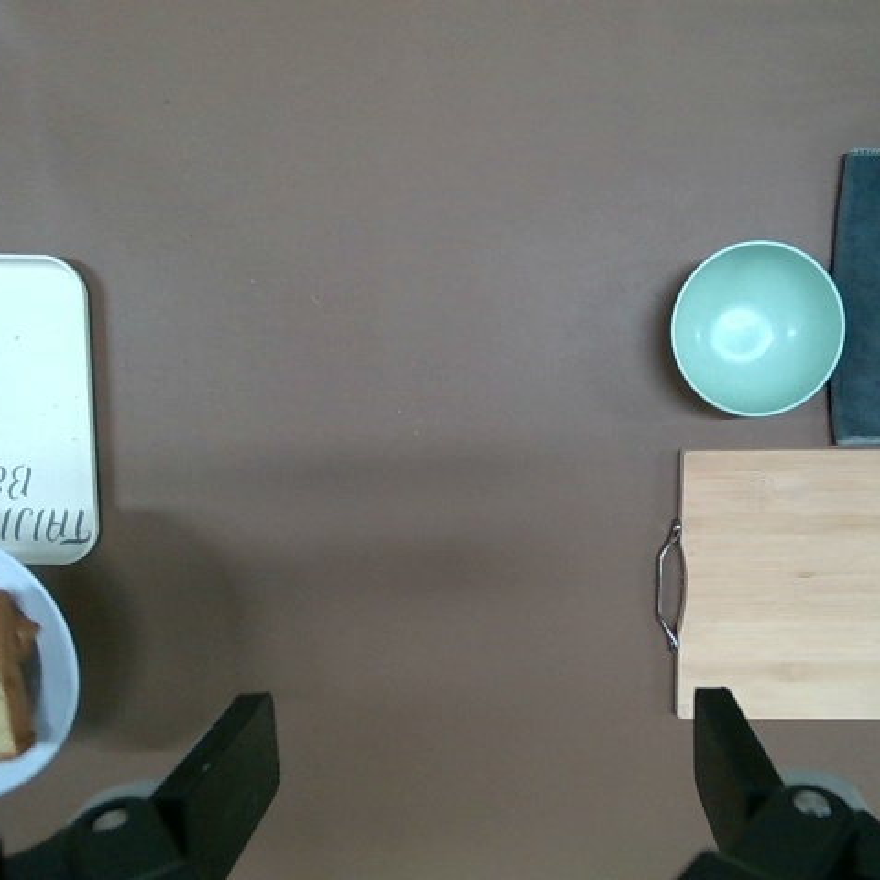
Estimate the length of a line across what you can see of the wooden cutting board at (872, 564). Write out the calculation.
Real span ≈ 23.4 cm
Edges: (871, 716), (873, 449)
Span in the image = sqrt((873 - 871)^2 + (716 - 449)^2) = 267 px
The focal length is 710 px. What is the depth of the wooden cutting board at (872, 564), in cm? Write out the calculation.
Depth = focal length * real span / span in the image = 710 * 23.4 / 267 = 62.2 cm
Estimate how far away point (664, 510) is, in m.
0.609
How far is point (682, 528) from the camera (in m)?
0.601
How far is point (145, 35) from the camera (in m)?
0.577
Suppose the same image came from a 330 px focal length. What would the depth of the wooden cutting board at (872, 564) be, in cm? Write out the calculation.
Depth = focal length * real span / span in the image = 330 * 23.4 / 267 = 28.9 cm
